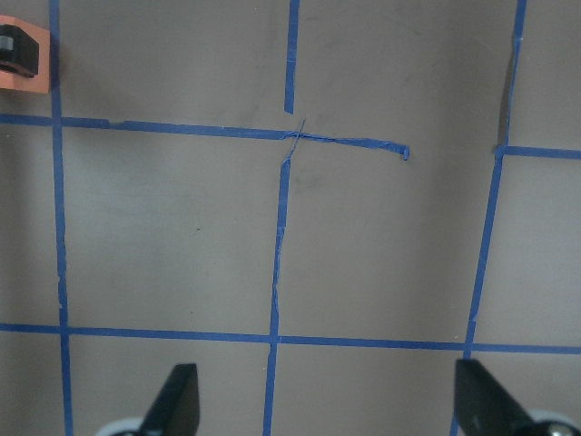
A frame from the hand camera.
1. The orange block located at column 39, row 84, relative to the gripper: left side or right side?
left
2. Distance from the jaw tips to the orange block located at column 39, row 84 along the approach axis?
26.5cm
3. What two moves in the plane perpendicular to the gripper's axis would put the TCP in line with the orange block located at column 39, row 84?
left: 26.1cm, then up: 16.3cm
